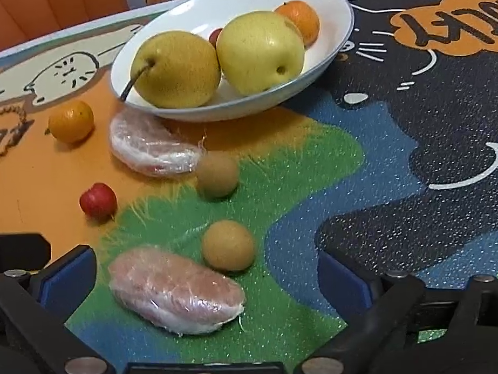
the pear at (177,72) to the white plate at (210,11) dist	0.17 metres
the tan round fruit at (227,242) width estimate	0.03 metres
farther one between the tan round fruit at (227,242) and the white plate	the white plate
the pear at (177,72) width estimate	0.06 metres
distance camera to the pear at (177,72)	0.26 metres
